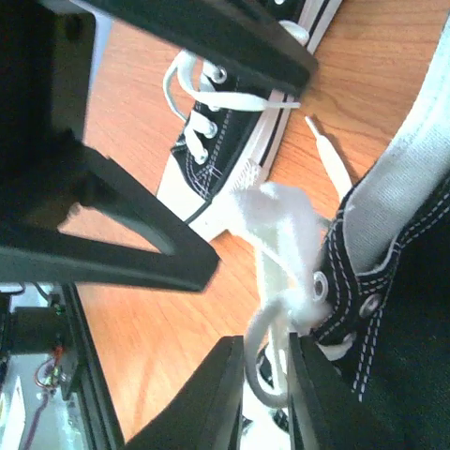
Left/right direction to push the shoe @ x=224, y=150 to the metal eyelet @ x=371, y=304: right.
Pushing the white sole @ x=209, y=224 to the metal eyelet moves it, in depth from the camera, closer
Carrying the metal eyelet to the white sole means a horizontal move to the left in the frame.
toward the shoe, the camera-relative depth direction for the metal eyelet: farther
Vertical direction of the metal eyelet from the shoe in the frame: down
In image terms, the vertical direction the white sole must move to reach the shoe is up.
